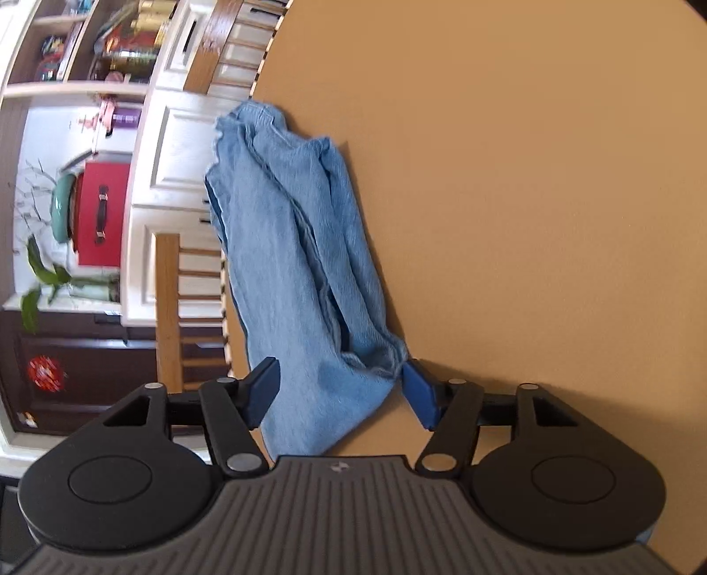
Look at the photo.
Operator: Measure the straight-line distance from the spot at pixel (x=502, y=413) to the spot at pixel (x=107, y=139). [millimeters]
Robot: 1319mm.
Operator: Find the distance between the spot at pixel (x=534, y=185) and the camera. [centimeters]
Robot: 11.2cm.
